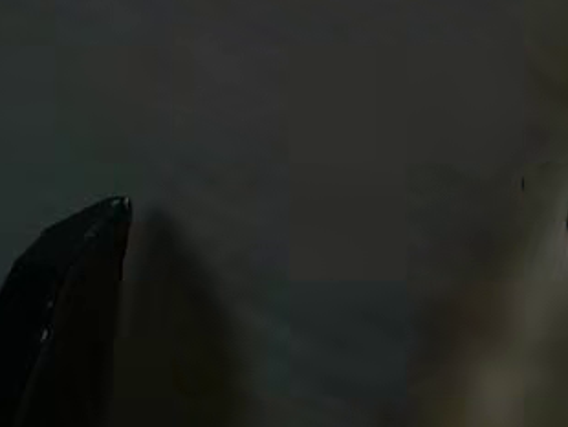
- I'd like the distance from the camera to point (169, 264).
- About 11 centimetres.
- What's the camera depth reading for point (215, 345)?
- About 11 centimetres.
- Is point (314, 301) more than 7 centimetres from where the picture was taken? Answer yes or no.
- Yes.
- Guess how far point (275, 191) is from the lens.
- About 12 centimetres.
